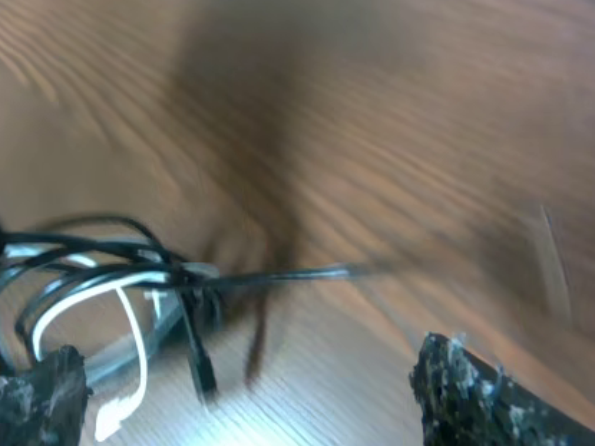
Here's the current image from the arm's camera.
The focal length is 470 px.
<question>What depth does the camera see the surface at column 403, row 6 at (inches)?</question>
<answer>11.9in</answer>
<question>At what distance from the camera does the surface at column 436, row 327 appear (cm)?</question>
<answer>23.5cm</answer>
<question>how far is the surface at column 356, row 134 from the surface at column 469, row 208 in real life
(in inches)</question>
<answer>3.0in</answer>
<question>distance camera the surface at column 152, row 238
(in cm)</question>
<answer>30.4cm</answer>
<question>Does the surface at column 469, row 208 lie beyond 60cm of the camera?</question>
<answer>no</answer>
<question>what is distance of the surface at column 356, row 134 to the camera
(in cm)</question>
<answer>28.2cm</answer>
